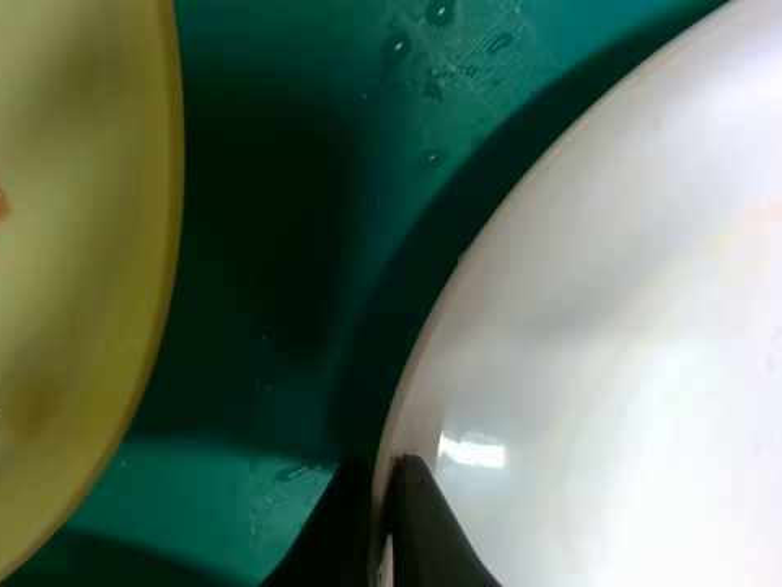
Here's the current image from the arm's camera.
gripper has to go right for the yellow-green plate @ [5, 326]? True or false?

false

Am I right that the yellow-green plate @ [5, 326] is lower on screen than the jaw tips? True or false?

false

